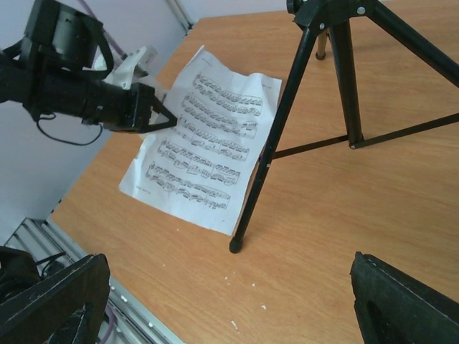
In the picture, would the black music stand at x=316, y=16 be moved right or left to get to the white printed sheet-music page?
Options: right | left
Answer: left
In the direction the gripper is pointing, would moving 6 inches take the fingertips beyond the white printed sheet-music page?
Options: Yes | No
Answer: No
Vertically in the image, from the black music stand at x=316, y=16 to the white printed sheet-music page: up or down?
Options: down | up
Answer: down
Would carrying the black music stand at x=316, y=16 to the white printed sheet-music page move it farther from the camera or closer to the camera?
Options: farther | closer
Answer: farther
